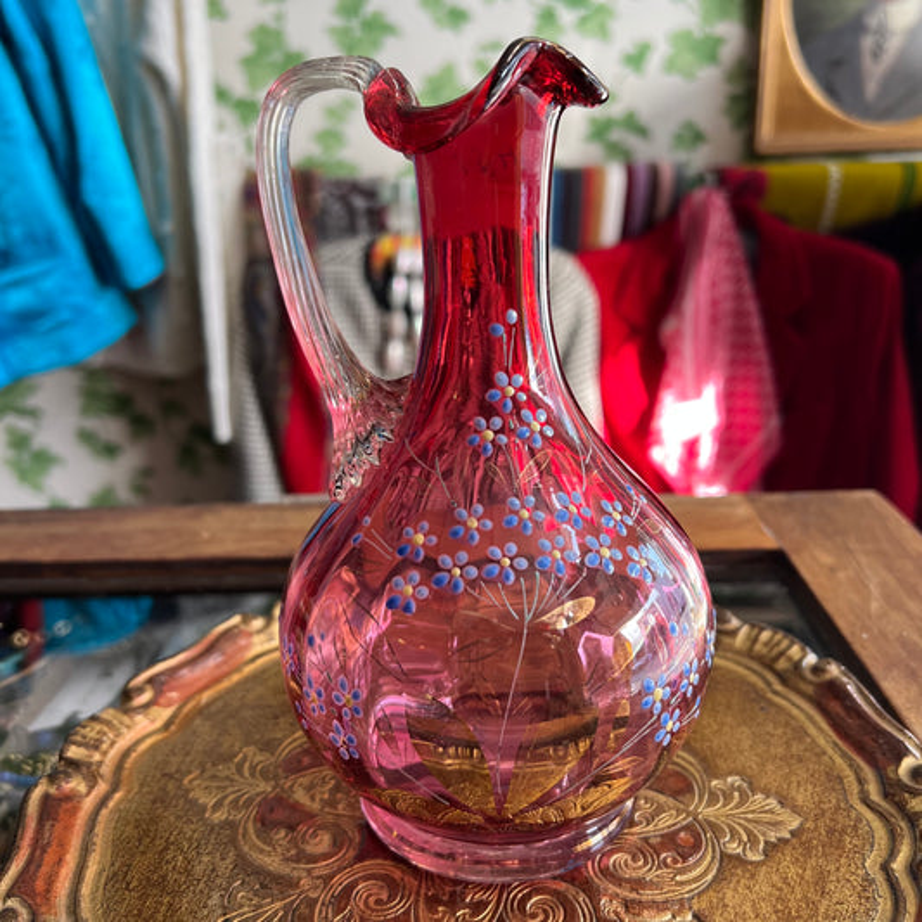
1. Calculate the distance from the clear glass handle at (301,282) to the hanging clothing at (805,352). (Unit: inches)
about 31.7 inches
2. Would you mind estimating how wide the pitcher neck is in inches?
about 1.4 inches
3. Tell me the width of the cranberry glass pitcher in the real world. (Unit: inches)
about 3.8 inches
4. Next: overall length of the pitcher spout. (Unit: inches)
about 2.3 inches
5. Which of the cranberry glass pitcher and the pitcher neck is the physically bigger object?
the cranberry glass pitcher
